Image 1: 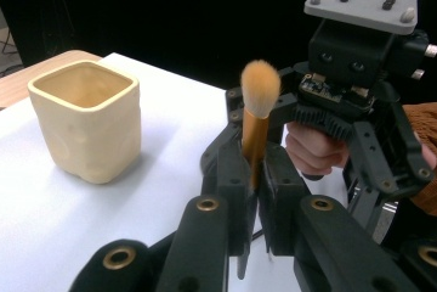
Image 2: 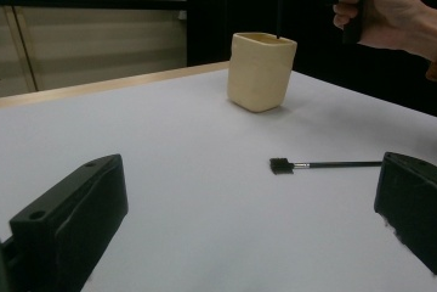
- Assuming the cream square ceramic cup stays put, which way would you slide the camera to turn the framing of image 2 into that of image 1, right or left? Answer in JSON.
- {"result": "right"}
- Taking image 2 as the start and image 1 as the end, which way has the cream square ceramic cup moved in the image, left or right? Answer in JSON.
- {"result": "left"}
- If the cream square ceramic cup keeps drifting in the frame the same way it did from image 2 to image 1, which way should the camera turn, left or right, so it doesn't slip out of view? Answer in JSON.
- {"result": "left"}
